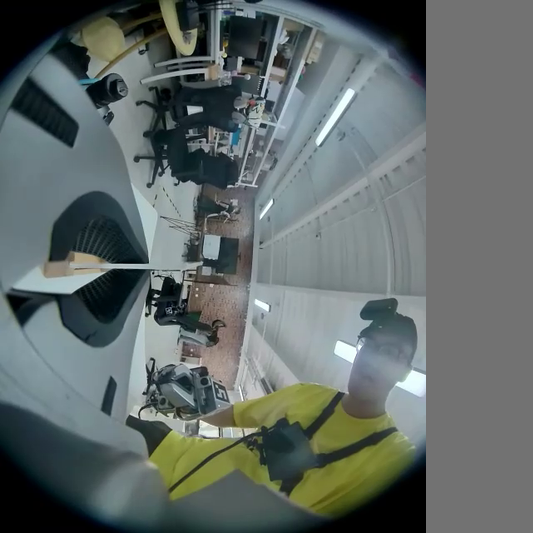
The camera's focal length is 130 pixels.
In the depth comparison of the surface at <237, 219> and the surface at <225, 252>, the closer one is the surface at <225, 252>.
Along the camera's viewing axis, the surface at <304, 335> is 2.1m out.
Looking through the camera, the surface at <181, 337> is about 4.0m away.
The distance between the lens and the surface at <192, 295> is 4.8m.
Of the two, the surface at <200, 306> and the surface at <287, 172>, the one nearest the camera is the surface at <287, 172>.
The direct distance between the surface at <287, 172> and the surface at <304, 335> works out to 4.0m.
